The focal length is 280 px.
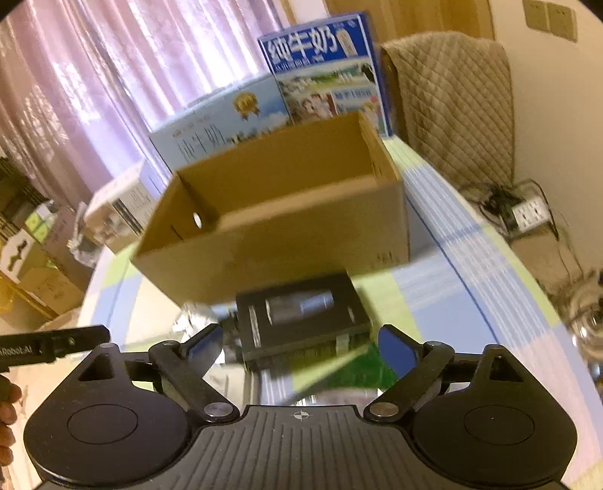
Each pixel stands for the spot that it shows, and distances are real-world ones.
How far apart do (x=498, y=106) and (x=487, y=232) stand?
0.572 metres

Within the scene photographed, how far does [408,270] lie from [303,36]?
18.31 inches

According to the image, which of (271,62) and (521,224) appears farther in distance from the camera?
(521,224)

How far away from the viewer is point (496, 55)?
18.69 inches

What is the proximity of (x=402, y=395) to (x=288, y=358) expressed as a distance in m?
0.207

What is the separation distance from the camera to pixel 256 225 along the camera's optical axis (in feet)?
0.905

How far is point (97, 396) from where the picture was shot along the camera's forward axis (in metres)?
0.050

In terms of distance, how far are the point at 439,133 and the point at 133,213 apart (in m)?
0.771

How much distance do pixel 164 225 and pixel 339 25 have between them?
463 millimetres

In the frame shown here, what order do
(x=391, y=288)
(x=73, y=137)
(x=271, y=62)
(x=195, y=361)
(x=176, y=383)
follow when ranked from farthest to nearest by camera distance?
1. (x=73, y=137)
2. (x=271, y=62)
3. (x=391, y=288)
4. (x=195, y=361)
5. (x=176, y=383)

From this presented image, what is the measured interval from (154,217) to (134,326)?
20.1cm

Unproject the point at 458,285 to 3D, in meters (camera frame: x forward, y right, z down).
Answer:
(0.294, 0.184, 0.029)

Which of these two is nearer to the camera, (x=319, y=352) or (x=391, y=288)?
(x=319, y=352)

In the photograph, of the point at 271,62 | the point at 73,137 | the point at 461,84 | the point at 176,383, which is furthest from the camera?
the point at 73,137

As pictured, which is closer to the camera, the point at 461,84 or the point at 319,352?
the point at 319,352

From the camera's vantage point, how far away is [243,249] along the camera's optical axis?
0.990ft

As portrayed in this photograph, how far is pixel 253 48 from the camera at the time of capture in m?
1.060

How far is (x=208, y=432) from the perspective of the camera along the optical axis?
48mm

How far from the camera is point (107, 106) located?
3.512 ft

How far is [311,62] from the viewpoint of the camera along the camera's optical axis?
458mm

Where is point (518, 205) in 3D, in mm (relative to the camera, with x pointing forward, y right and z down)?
(631, 629, -162)

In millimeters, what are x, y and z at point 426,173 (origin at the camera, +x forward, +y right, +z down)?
(437, 215, -151)

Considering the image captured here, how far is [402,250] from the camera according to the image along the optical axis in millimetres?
314
